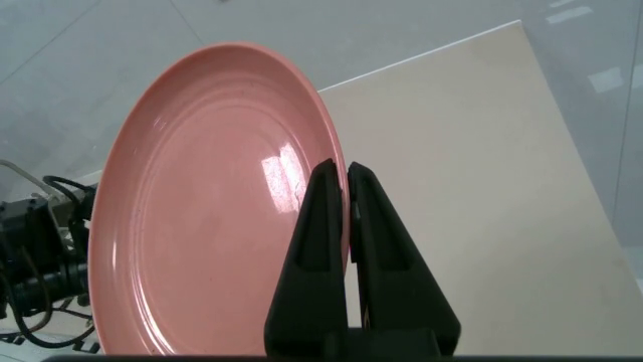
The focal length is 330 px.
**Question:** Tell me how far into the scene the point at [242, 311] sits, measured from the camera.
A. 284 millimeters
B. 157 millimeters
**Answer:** B.

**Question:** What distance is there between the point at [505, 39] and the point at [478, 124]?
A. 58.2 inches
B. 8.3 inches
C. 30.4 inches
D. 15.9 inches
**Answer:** B.

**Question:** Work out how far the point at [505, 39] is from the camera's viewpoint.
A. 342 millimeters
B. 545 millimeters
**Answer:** B.

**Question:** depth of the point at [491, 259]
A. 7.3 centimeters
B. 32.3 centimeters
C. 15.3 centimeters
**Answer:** B.

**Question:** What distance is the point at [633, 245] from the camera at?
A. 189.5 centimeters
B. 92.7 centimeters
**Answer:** B.

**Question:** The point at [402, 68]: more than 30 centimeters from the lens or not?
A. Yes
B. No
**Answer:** A.

